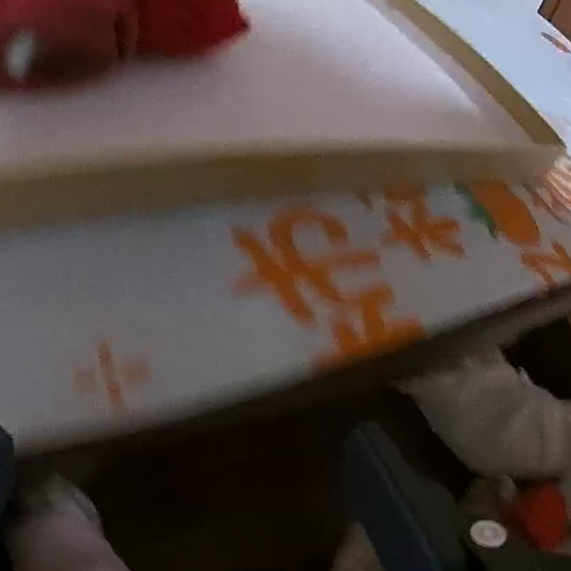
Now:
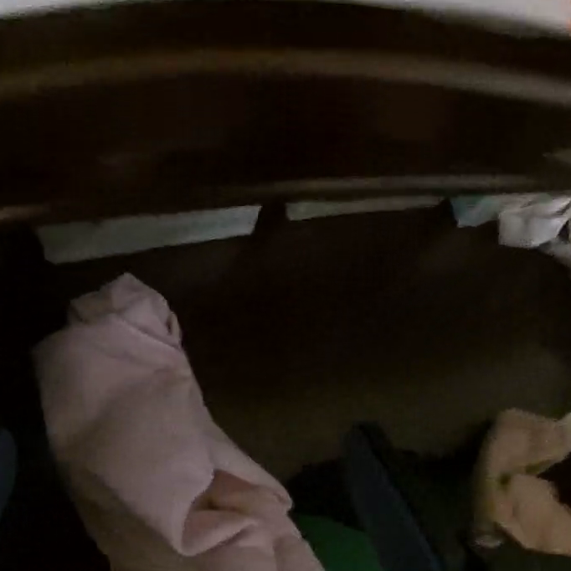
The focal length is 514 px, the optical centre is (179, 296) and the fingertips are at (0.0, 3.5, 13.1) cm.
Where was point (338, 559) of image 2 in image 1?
out of view
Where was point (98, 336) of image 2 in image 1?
[43, 525]
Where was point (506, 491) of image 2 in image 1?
out of view
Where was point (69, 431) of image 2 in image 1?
out of view
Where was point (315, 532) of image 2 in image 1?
out of view
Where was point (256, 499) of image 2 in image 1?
out of view
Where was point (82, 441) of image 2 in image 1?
out of view
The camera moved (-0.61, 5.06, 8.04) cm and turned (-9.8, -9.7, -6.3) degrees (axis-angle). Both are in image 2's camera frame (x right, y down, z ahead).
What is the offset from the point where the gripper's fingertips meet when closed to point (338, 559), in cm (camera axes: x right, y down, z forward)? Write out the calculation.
Match in image 1: out of view, so can't triangulate
Estimated depth ≈ 15.8 cm
Right of the camera ≈ 5.6 cm
Down from the camera ≈ 9.3 cm
From the fingertips = (right, down, depth) − fingertips = (5.6, 9.3, 15.8) − (0.0, 3.5, 13.1) = (5.6, 5.8, 2.7) cm
Between the fingers? no
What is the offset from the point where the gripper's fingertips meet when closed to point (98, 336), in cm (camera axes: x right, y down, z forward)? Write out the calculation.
Match in image 1: (43, 525)
Lens distortion: too large to triangulate
Estimated depth ≈ 14.5 cm
Right of the camera = (x − centre x) × depth ÷ focal length = (98 − 179) × 14.5 ÷ 514 = -2.3 cm
Down from the camera = (y − centre y) × depth ÷ focal length = (336 − 296) × 14.5 ÷ 514 = 1.1 cm
From the fingertips = (right, down, depth) − fingertips = (-2.3, 1.1, 14.5) − (0.0, 3.5, 13.1) = (-2.3, -2.4, 1.4) cm
Between the fingers? no
